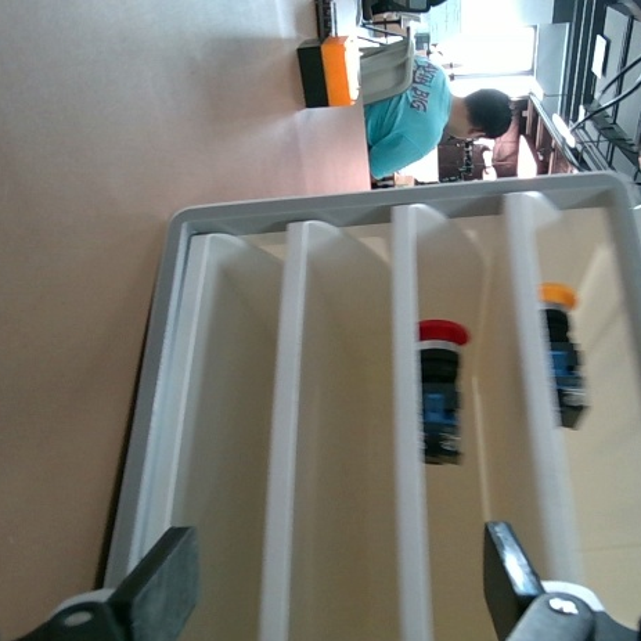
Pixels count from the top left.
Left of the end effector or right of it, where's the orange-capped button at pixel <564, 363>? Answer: Confirmed: right.
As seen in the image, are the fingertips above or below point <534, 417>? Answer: In the image, the fingertips are below point <534, 417>.
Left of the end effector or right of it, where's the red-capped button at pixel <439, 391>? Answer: Confirmed: right.
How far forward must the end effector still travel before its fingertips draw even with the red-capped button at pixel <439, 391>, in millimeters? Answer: Something like 129 mm.
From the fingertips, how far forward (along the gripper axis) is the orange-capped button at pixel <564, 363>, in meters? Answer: Looks like 0.125 m.
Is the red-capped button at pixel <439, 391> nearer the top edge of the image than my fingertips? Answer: Yes.
